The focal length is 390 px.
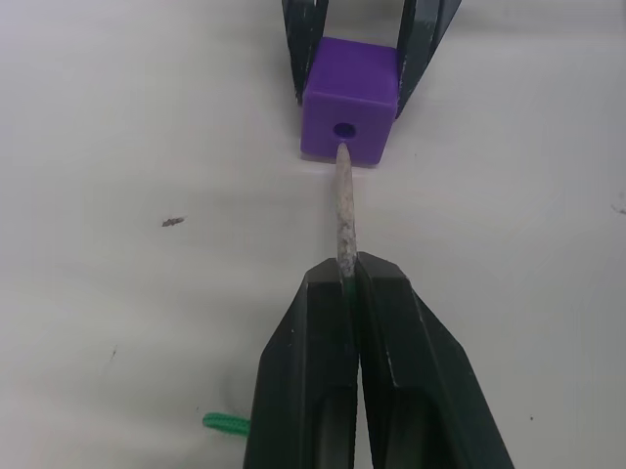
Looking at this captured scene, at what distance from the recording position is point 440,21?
122 millimetres

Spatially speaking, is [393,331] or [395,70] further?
[395,70]

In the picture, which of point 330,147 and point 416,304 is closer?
point 416,304

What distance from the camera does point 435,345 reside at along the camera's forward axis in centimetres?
6.4

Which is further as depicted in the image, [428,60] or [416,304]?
[428,60]

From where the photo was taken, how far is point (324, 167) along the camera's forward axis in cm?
13.9

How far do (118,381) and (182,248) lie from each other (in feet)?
0.142

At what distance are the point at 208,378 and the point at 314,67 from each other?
0.101 meters

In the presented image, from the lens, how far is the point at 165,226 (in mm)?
131

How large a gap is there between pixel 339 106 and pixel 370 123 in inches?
0.46

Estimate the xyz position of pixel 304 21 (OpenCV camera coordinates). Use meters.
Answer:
(-0.003, -0.069, 0.123)

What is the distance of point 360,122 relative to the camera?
0.127m

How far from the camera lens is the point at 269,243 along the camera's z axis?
0.416 feet

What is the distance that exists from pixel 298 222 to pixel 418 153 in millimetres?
53

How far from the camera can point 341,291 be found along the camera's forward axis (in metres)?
0.073

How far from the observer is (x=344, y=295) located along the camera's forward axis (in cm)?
7.3

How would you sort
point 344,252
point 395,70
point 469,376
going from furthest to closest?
point 395,70
point 344,252
point 469,376

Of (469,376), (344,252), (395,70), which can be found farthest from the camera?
(395,70)

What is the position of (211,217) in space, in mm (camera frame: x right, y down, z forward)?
(-35, -6, 132)

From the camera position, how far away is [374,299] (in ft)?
0.234

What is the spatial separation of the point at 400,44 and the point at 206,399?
4.99 inches

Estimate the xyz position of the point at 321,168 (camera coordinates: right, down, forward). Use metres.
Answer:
(0.003, -0.024, 0.139)

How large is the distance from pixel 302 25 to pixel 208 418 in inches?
4.77
